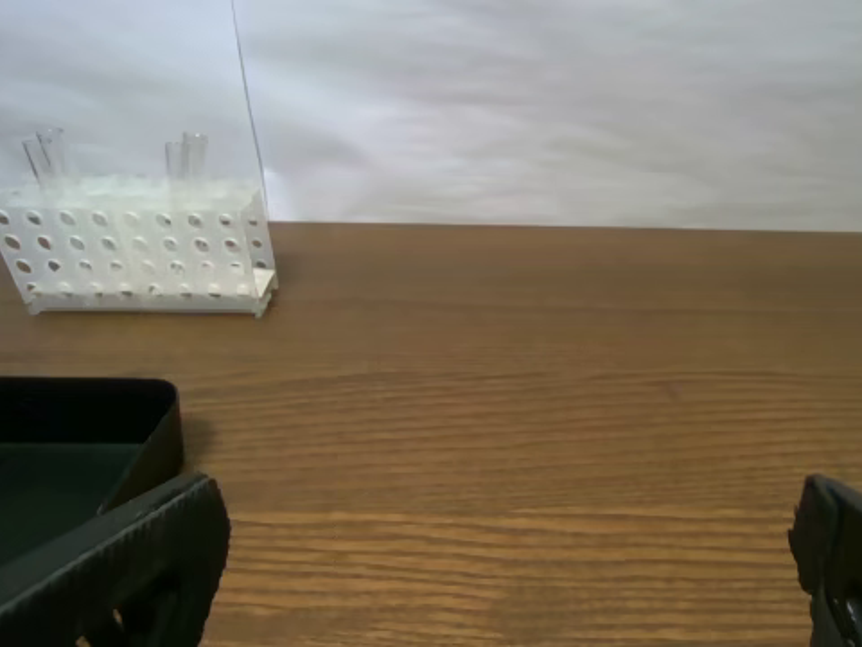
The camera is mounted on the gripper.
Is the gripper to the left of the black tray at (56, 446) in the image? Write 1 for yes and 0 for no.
0
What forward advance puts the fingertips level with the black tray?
Around 182 millimeters
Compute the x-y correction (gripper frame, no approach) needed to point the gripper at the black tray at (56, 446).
Left by 260 millimeters / down by 142 millimeters
